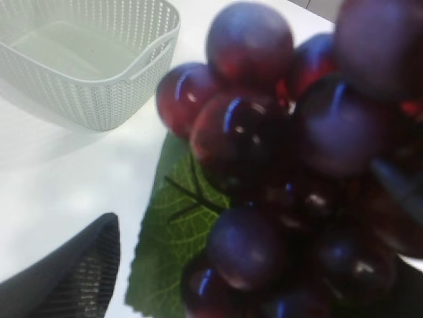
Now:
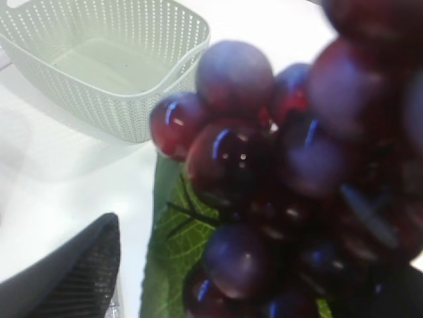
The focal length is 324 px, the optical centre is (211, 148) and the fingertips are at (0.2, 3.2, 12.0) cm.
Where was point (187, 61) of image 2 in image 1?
[156, 49]
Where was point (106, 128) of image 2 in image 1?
[68, 114]
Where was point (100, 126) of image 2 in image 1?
[61, 113]
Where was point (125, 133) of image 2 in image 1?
[88, 120]
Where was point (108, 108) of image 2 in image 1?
[70, 94]
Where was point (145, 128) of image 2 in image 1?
[109, 116]
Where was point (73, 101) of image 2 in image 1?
[33, 85]
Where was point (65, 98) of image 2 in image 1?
[23, 81]
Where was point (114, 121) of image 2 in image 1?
[77, 107]
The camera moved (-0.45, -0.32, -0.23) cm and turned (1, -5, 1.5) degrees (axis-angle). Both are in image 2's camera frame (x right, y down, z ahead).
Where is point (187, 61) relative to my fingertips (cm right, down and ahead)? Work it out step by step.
In image 1: (156, 49)
Lens distortion: small
With the camera's turn undone = (156, 49) rotated by (-1, 5, -1.5) degrees = (182, 57)
Parallax in x = 182 - 187 = -5 px, too small to triangulate
Depth ~ 31.8 cm
Right of the camera = (x - centre x) * depth / focal length = (187 - 211) * 31.8 / 324 = -2.4 cm
Down from the camera = (y - centre y) * depth / focal length = (61 - 148) * 31.8 / 324 = -8.5 cm
From the fingertips = (right, down, depth) - fingertips = (-2.4, -8.5, 31.8) - (0.2, 3.2, 12.0) = (-2.6, -11.7, 19.8) cm
Would the fingertips close on that exact spot? no
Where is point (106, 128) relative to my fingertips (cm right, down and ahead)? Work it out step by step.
In image 1: (68, 114)
Lens distortion: small
With the camera's turn undone = (68, 114) rotated by (-1, 5, -1.5) degrees = (100, 124)
Parallax in x = 100 - 106 = -6 px, too small to triangulate
Depth ~ 34.3 cm
Right of the camera = (x - centre x) * depth / focal length = (106 - 211) * 34.3 / 324 = -11.1 cm
Down from the camera = (y - centre y) * depth / focal length = (128 - 148) * 34.3 / 324 = -2.1 cm
From the fingertips = (right, down, depth) - fingertips = (-11.1, -2.1, 34.3) - (0.2, 3.2, 12.0) = (-11.3, -5.3, 22.3) cm
Would the fingertips close on that exact spot? no
